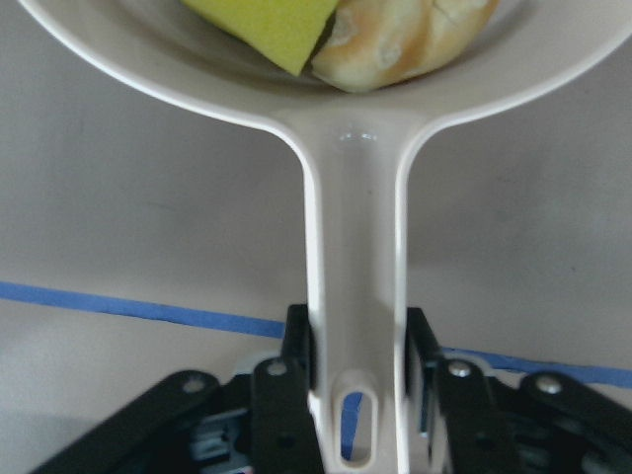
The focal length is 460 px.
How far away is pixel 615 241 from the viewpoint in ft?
0.717

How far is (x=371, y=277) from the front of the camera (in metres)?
0.143

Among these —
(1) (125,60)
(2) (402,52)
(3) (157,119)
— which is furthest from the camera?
(3) (157,119)

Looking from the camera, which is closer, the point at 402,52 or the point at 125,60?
the point at 125,60

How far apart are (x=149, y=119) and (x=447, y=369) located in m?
0.174

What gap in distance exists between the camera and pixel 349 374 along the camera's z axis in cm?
14.5

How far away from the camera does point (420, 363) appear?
4.74 inches

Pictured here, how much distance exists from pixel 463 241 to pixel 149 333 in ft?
0.531

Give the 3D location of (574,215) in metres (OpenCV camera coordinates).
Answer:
(0.121, -0.009, 0.217)

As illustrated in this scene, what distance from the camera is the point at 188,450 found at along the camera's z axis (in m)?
0.098

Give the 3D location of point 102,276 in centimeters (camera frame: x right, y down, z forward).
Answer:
(-10.8, 2.0, 22.6)

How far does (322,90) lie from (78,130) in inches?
4.93

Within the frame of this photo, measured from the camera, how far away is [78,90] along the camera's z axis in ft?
0.695

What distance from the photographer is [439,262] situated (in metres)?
0.221

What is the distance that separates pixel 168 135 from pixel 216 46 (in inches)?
2.40

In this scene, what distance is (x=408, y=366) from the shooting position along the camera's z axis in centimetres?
13.7

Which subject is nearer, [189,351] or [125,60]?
[125,60]

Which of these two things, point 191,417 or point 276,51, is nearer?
point 191,417

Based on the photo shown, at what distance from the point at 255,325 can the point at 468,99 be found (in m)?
0.147

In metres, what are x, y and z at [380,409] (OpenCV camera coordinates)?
(0.019, 0.055, 0.144)

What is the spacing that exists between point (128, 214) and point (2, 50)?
9.4 centimetres

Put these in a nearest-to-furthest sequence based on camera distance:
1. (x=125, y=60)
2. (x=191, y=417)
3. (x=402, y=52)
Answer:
(x=191, y=417)
(x=125, y=60)
(x=402, y=52)

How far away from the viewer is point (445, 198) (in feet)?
0.709
